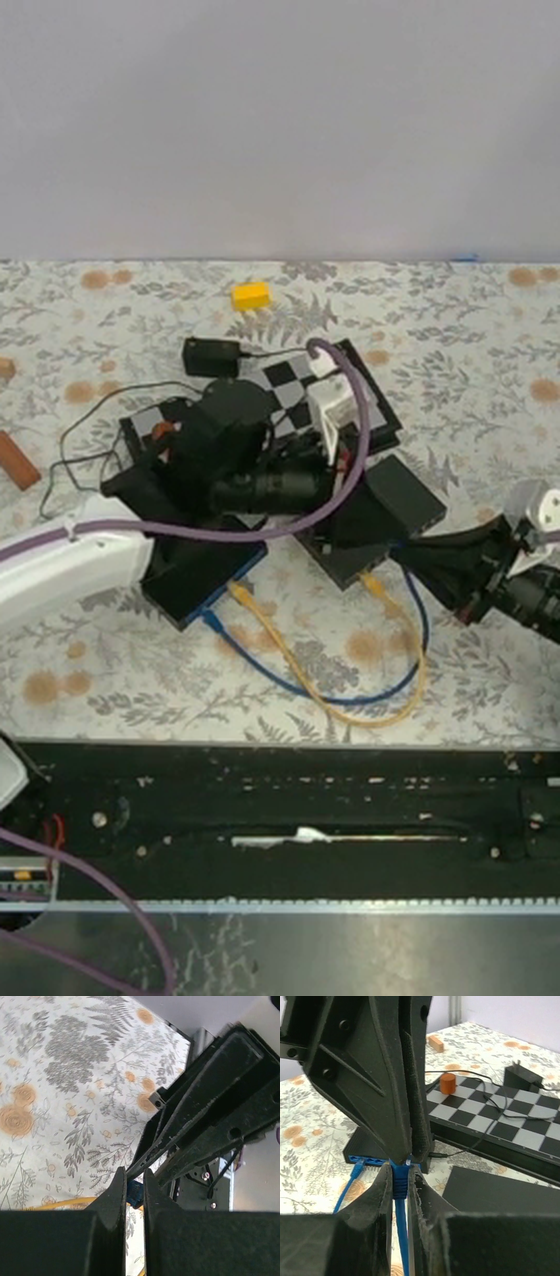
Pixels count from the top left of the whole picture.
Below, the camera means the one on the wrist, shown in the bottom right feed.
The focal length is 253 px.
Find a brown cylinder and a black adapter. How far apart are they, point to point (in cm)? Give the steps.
Brown cylinder: pixel (448, 1083), depth ≈ 45.9 cm
Black adapter: pixel (523, 1077), depth ≈ 47.7 cm
Gap in the image plane ≈ 14.8 cm
Depth gap = 47.7 − 45.9 = 1.8 cm
Distance = √(gap in the image plane² + depth gap²) = √(14.8² + 1.8²) = 14.9 cm
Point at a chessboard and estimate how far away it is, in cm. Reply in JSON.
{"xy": [524, 1122], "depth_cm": 38.9}
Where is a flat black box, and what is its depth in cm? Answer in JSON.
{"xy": [514, 1194], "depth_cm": 31.3}
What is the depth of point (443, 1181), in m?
0.374
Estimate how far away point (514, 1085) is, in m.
0.500
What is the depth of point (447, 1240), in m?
0.032
